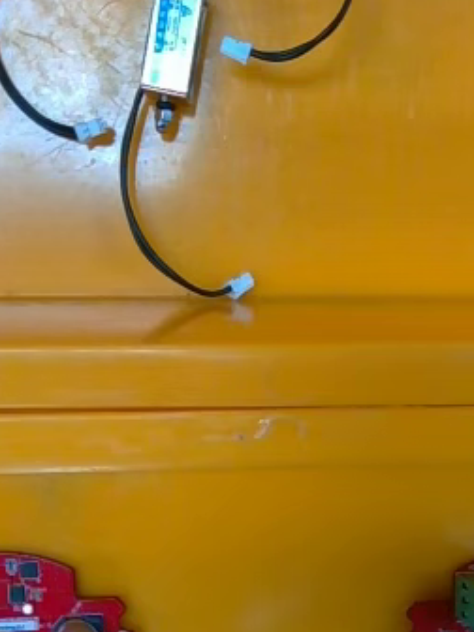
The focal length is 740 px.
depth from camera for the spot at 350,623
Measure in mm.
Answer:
245 mm
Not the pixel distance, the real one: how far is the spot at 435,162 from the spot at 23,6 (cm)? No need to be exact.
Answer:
13 cm
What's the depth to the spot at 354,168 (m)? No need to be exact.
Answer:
0.23 m
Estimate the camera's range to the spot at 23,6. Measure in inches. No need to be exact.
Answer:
9 in
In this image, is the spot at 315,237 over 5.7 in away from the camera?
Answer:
Yes
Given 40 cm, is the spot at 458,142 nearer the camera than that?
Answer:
Yes
